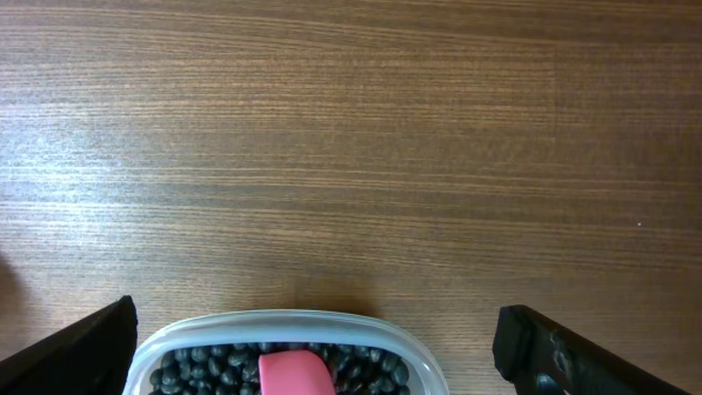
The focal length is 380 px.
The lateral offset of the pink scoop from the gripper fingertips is 1.4 cm to the left.
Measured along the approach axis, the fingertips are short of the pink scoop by 5.9 cm.
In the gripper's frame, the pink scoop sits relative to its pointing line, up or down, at 9.1 cm down.
